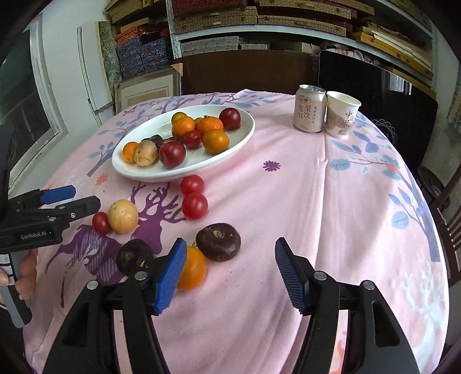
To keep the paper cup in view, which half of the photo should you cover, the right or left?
left

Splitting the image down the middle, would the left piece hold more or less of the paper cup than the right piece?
less

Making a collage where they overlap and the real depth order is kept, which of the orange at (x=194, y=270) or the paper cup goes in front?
the orange

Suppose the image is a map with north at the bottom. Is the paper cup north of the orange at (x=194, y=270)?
no

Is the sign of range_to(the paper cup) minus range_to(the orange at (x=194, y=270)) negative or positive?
positive

